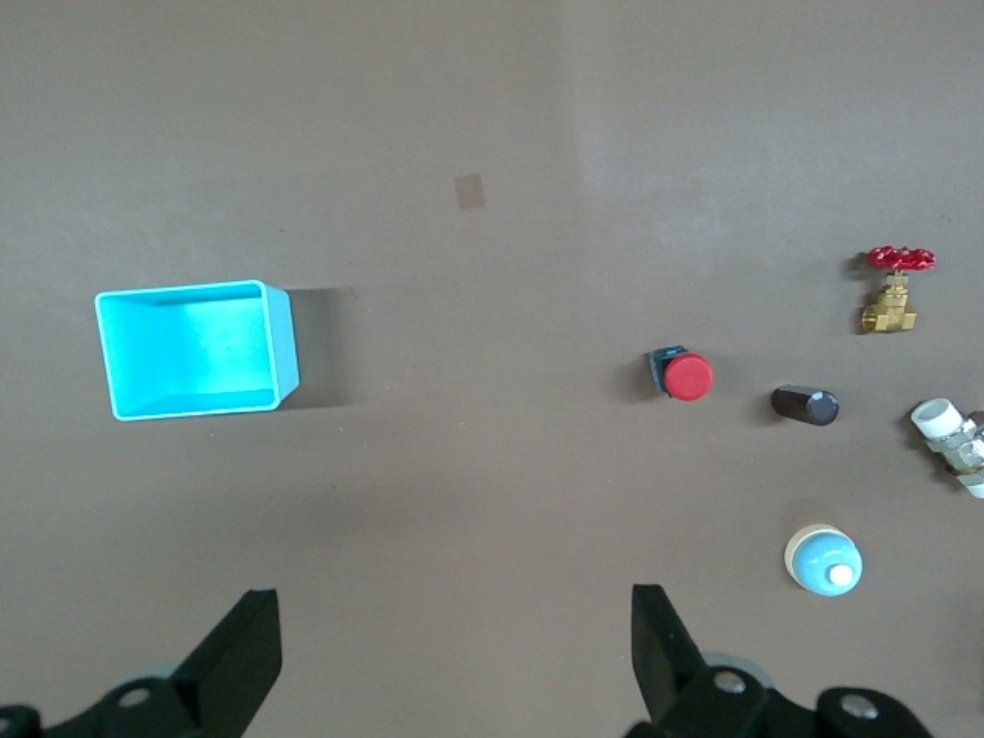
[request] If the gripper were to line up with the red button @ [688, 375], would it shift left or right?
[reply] I'm going with right.
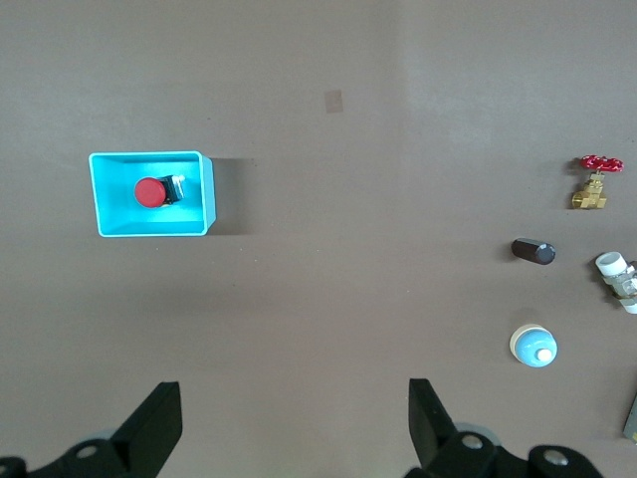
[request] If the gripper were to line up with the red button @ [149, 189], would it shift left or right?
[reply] I'm going with left.
